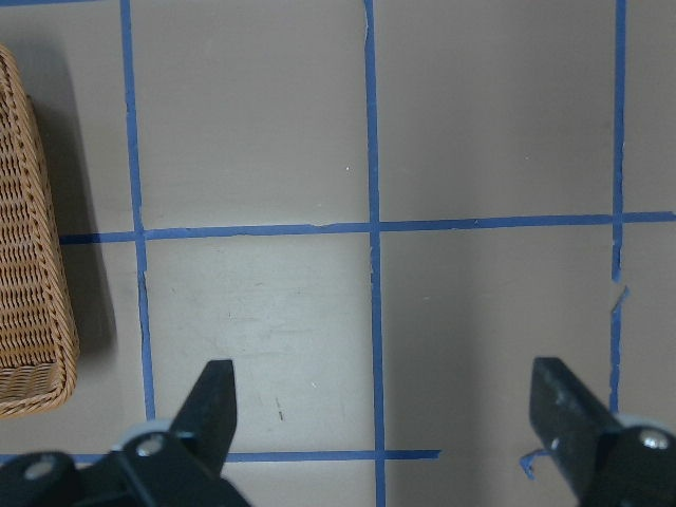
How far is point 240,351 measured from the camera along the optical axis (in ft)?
1.654

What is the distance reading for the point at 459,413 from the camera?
504mm

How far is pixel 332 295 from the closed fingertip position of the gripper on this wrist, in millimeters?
338

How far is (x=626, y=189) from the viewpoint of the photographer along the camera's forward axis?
18.81 inches

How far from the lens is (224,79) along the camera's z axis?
47.8 centimetres

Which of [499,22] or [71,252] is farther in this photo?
[71,252]

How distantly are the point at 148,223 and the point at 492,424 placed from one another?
1.322 ft

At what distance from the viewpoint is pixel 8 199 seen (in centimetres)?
48.2

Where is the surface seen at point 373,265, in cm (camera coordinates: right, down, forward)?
(2.6, 1.4, 49.2)

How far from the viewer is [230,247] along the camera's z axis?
49.4 cm

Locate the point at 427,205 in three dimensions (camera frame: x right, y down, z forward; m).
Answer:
(0.079, -0.045, 0.484)

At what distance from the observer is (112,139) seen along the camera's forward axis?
1.597ft

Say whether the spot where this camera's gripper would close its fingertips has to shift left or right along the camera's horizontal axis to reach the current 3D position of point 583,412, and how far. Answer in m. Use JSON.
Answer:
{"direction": "right", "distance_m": 0.042}

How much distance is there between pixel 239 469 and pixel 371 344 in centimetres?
19.2

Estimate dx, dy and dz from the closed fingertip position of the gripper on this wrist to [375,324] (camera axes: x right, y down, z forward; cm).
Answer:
(1.7, 3.5, 33.8)

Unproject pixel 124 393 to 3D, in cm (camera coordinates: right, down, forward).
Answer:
(-23.1, 14.7, 51.1)

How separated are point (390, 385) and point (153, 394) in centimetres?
24.4

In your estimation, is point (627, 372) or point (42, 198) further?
point (627, 372)

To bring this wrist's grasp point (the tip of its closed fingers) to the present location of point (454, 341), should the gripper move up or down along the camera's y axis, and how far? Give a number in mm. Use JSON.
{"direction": "down", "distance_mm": 52}

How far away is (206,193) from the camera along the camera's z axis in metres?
0.490

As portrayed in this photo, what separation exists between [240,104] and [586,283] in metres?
0.383

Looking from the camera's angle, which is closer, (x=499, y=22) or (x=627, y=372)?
(x=499, y=22)

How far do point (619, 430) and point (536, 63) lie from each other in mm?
438

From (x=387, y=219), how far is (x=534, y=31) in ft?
0.737

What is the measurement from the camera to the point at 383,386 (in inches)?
19.80
